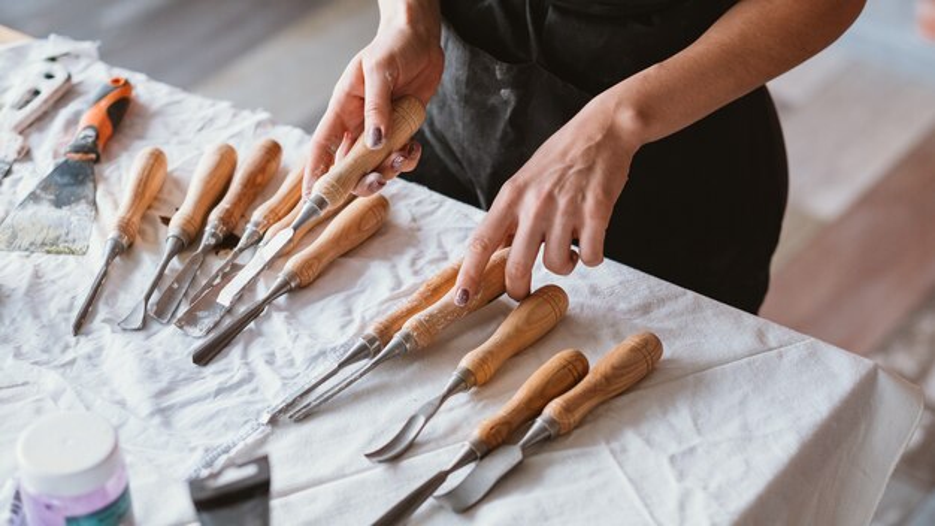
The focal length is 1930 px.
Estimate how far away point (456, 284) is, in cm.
161.4
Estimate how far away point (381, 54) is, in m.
1.768
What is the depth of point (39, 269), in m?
1.686
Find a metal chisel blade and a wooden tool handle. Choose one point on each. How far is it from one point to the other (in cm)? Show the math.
Metal chisel blade: at (483, 478), depth: about 145.7 cm
Wooden tool handle: at (607, 380), depth: about 153.1 cm
Offset in the image plane: about 12.1 cm
Depth offset = 153.1 - 145.7 = 7.4 cm
Total distance = sqrt(offset in the image plane^2 + depth offset^2) = sqrt(12.1^2 + 7.4^2) = 14.2 cm
